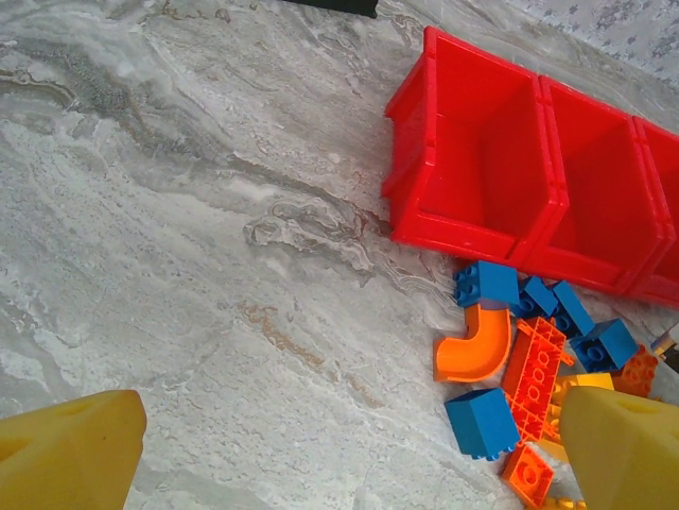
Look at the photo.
1. Does a tool sliding straight from the blue brick near (480, 414) to the blue cube near (609, 345) move toward the image's right edge?
Yes
2. Suppose wrapping paper unrolled sideways across the frame reached the blue brick near (480, 414) first and the blue cube near (609, 345) second. Which edge, right or left, did it start at?
Left
